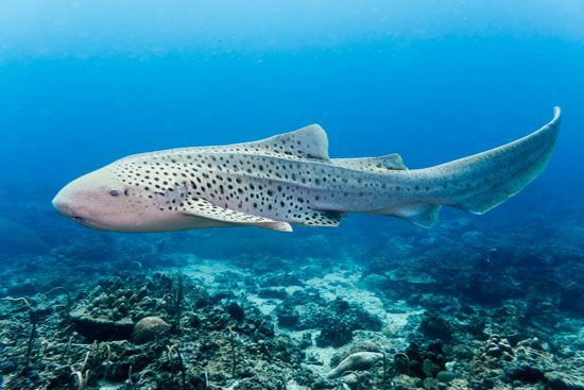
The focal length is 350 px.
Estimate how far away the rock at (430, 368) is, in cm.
432.4
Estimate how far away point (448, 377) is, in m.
4.094
